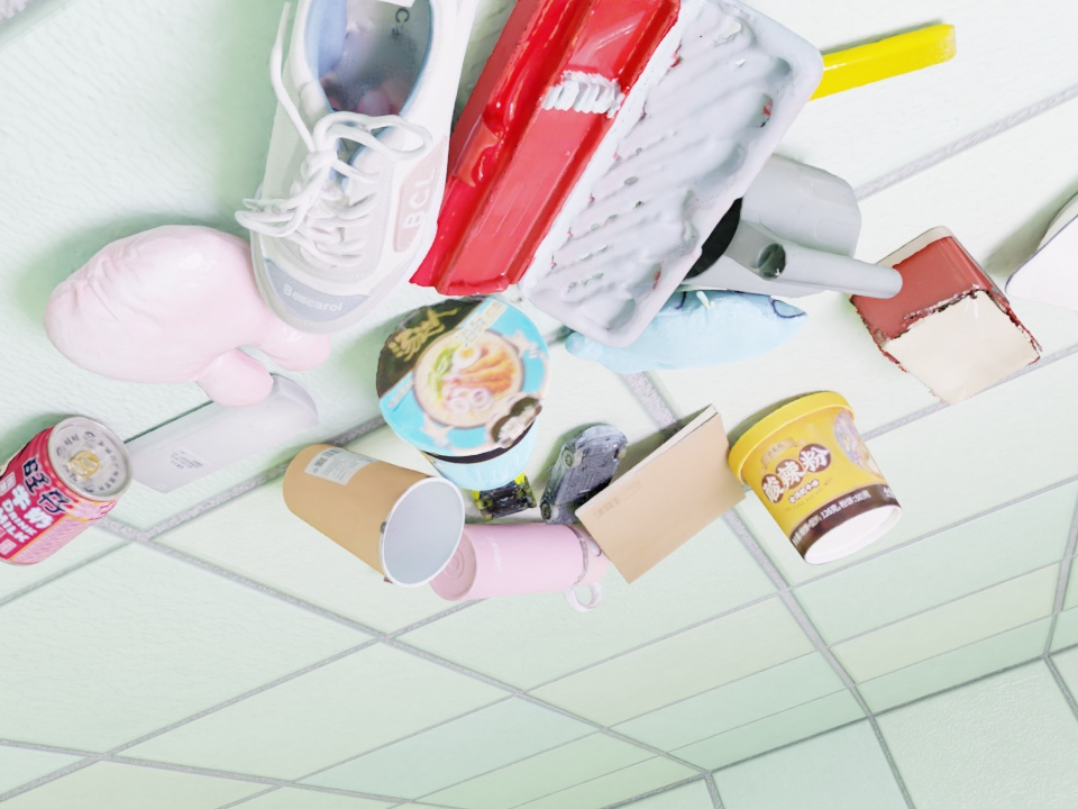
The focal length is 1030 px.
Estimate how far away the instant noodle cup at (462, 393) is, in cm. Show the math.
Opposite edges: (468, 297), (468, 490)
True size across the line of sight ≈ 12.9 cm
Apparent size = 490 - 297 = 193 px
Distance = focal length × true size / apparent size = 1030 × 12.9 / 193 = 68.8 cm
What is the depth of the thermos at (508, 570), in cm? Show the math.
Opposite edges: (450, 560), (608, 568)
True size across the line of sight ≈ 14.5 cm
Apparent size = √((608 - 450)² + (568 - 560)²) = 158 px
Distance = focal length × true size / apparent size = 1030 × 14.5 / 158 = 94.5 cm
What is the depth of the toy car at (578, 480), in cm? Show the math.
Opposite edges: (605, 424), (554, 523)
True size across the line of sight ≈ 9.6 cm
Apparent size = √((605 - 554)² + (523 - 424)²) = 111 px
Distance = focal length × true size / apparent size = 1030 × 9.6 / 111 = 89.1 cm
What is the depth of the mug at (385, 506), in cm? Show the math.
Opposite edges: (282, 483), (462, 538)
True size across the line of sight ≈ 13.3 cm
Apparent size = √((462 - 282)² + (538 - 483)²) = 188 px
Distance = focal length × true size / apparent size = 1030 × 13.3 / 188 = 72.9 cm
